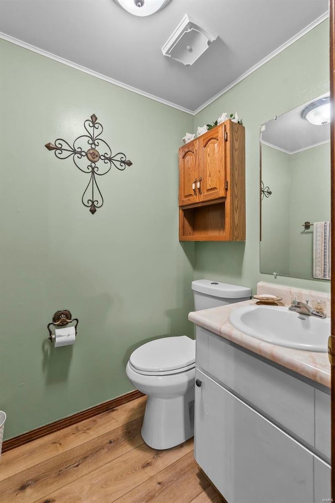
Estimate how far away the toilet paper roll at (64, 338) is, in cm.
153.1
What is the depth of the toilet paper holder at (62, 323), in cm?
159.2
